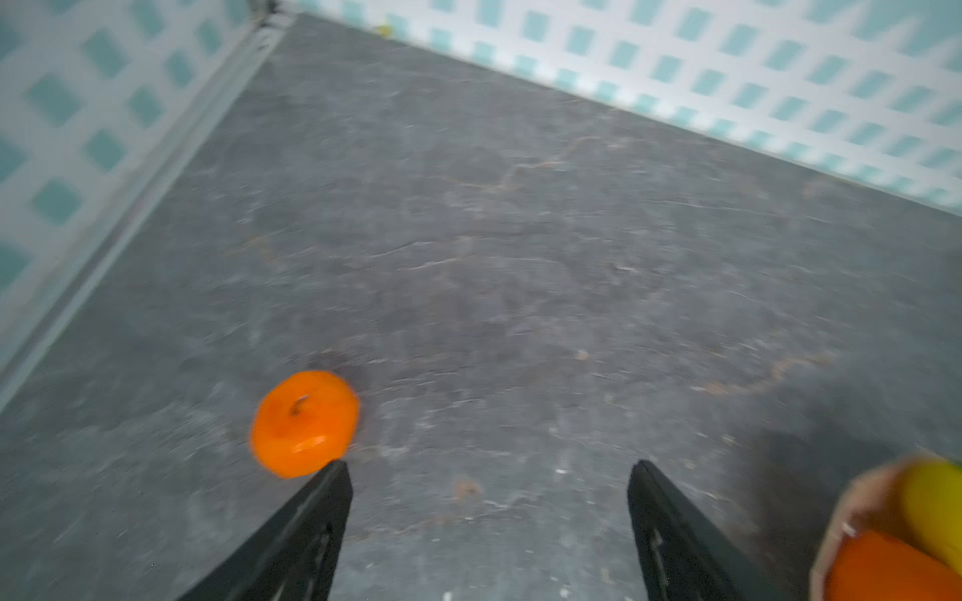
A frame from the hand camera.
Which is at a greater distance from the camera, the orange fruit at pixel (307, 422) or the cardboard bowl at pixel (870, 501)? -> the cardboard bowl
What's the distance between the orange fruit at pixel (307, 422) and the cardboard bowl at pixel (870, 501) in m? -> approximately 0.396 m
